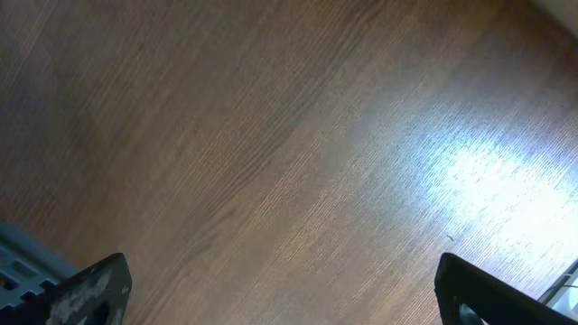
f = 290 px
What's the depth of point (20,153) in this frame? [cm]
32.2 centimetres
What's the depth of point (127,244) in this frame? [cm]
34.3 centimetres
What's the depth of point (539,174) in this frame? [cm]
33.9 centimetres
